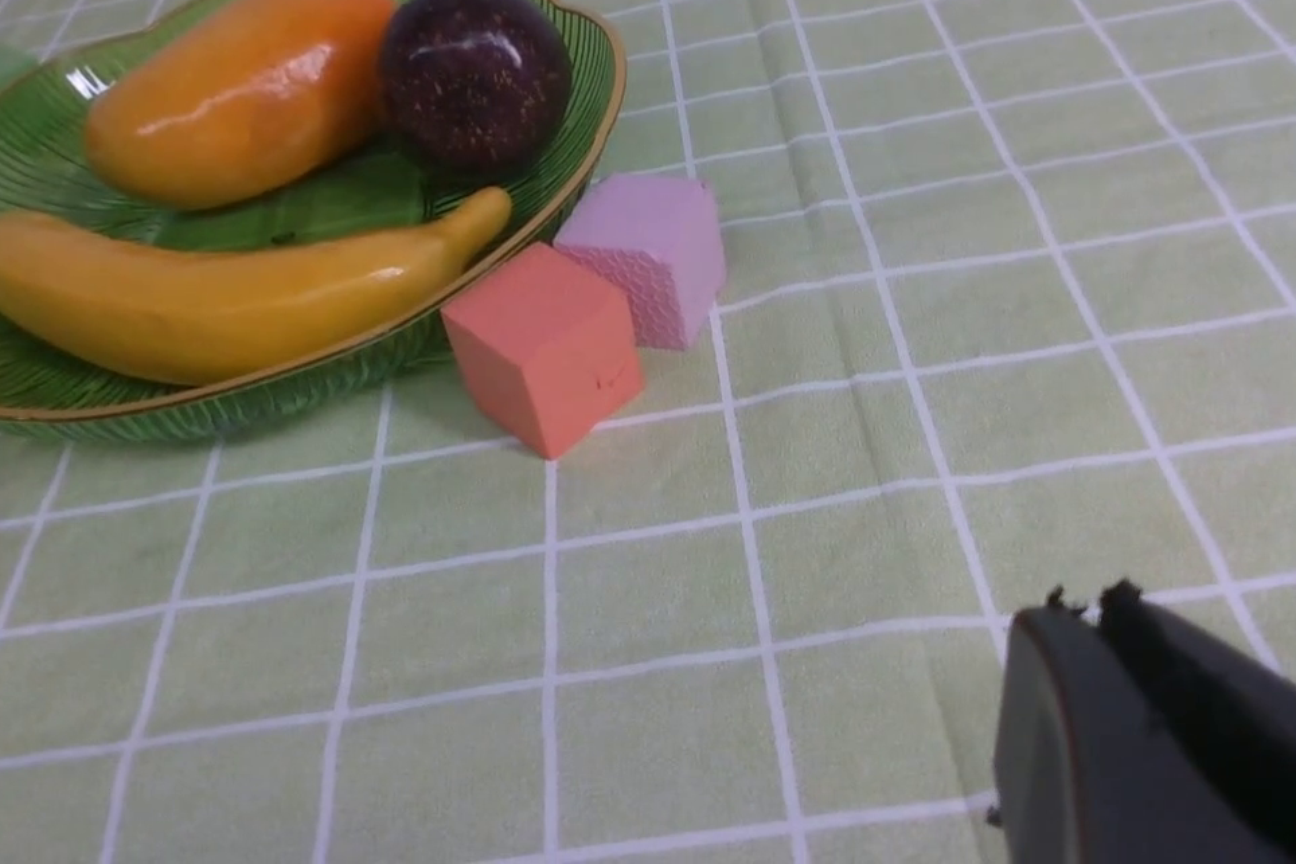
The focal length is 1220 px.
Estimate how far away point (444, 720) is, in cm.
26.5
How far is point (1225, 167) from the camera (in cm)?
35.0
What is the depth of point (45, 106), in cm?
45.2
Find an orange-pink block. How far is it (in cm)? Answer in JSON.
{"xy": [543, 346], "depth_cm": 29.5}
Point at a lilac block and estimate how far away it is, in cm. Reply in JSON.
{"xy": [648, 253], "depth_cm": 31.7}
